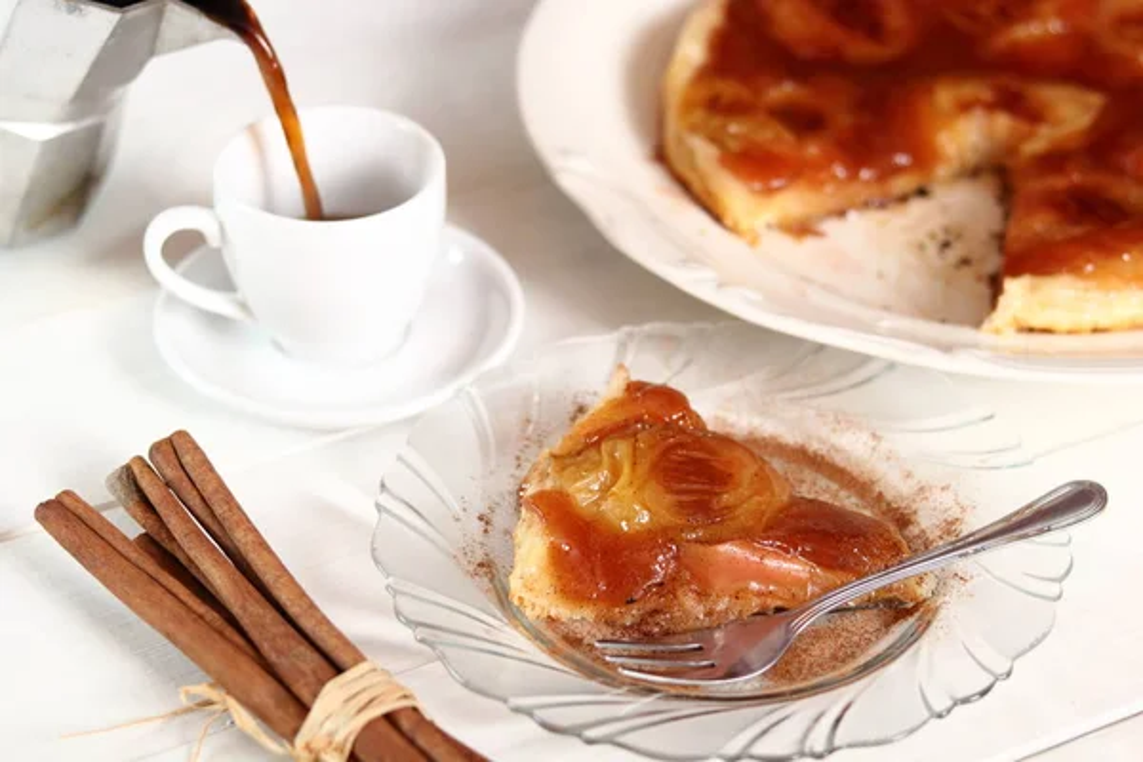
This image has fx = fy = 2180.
What's the minimum gripper opening that fits around the cinnamon stick at (176, 621)? In mm, please. Reply in plain English.
The width across the cinnamon stick at (176, 621) works out to 10 mm.

How long is the white saucer at (349, 395), as best you can tell? In mm, please. Reply in plain English.
Taking its longest dimension, the white saucer at (349, 395) measures about 112 mm.

Taking depth into account, what's the distance between the tart slice at (677, 528) and the fork handle at (974, 543)? In mm, please. Reply in plain English.
The distance separating the tart slice at (677, 528) and the fork handle at (974, 543) is roughly 79 mm.

